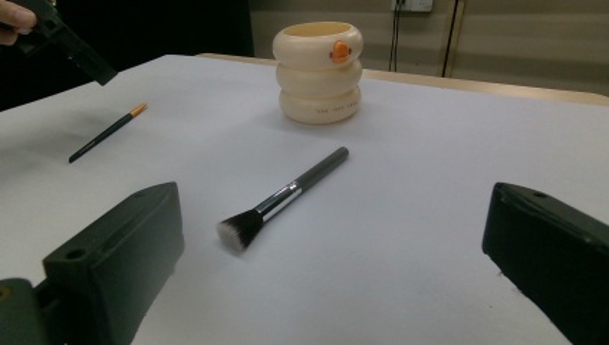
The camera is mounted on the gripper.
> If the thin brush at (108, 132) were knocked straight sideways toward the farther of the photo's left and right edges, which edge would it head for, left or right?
right
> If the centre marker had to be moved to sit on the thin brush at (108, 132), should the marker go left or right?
left
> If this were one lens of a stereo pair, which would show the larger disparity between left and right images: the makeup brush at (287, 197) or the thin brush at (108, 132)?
the makeup brush
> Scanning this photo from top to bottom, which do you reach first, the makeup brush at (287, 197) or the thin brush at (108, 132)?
the thin brush
